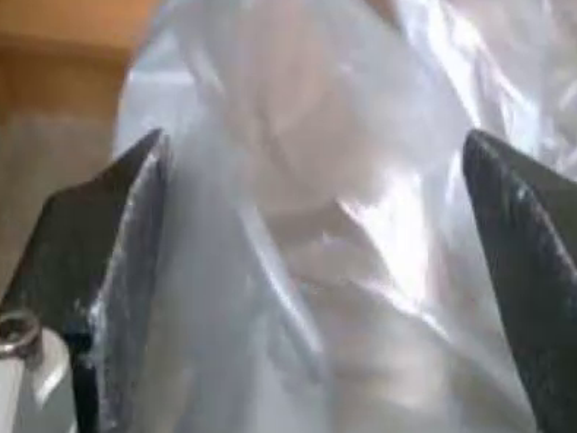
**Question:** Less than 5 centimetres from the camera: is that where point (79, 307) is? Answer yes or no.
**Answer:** No.

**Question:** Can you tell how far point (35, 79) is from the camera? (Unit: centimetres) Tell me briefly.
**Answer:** 47.4 centimetres or so.

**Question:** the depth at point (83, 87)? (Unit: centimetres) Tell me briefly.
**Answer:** Depth: 47.4 centimetres.

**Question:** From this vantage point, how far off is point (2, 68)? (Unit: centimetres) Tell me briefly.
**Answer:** 46.8 centimetres.

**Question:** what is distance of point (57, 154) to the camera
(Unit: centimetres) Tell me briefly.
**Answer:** Its depth is about 47.5 centimetres.

